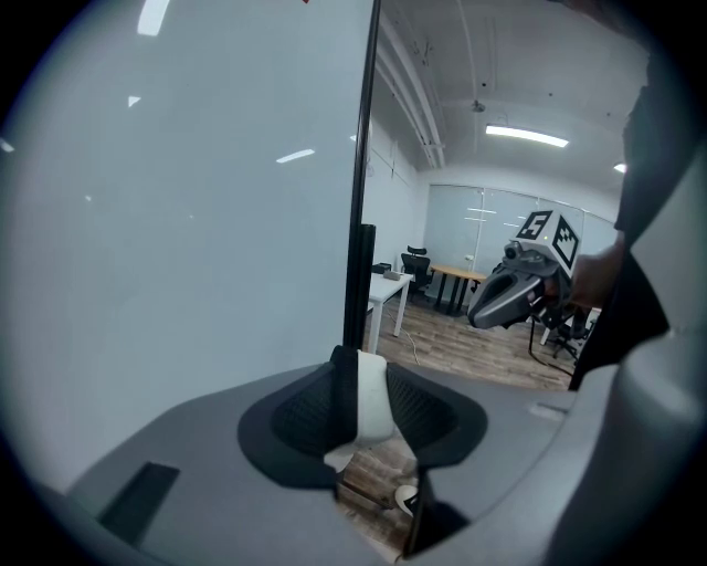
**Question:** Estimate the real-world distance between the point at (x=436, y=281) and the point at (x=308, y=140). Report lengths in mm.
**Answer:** roughly 3356 millimeters

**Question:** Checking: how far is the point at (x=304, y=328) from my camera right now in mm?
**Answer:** roughly 152 millimeters

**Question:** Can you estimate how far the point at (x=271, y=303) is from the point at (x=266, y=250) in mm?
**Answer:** roughly 39 millimeters

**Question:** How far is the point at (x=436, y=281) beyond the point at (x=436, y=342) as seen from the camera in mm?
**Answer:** roughly 1157 millimeters

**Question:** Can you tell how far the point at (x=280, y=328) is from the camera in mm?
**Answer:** roughly 127 millimeters

